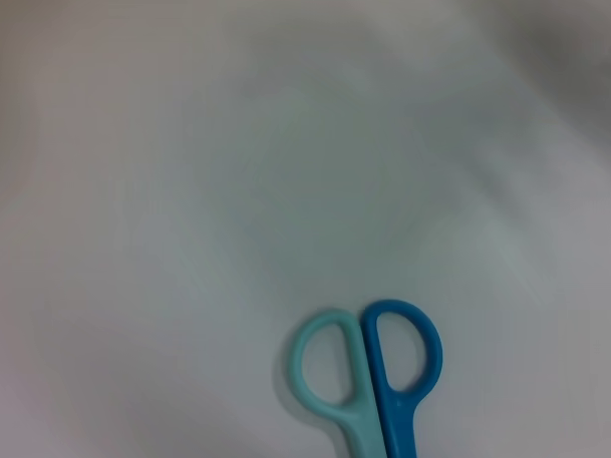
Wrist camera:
Question: What's the 3D distance the surface at <15, 101> to the surface at <569, 257>, in cm? Round it.
Answer: 20

Question: What's the 3D distance the surface at <413, 98> to the surface at <278, 446>, in cm? Round it.
Answer: 13

Question: What's the 3D distance the surface at <588, 233> to the surface at <369, 358>, in cm? Round it.
Answer: 10

Question: farther from camera: the surface at <278, 446> or the surface at <569, 257>?
Answer: surface at <569, 257>

Question: How far away from the viewer does the surface at <547, 135> sit, in cm? Round it.
Answer: 24

Question: Does the surface at <369, 358> or the surface at <588, 233> sit farther from the camera?
Answer: surface at <588, 233>

Question: From this vantage point, how far off is the surface at <413, 98>, in cm? Round it.
Answer: 23

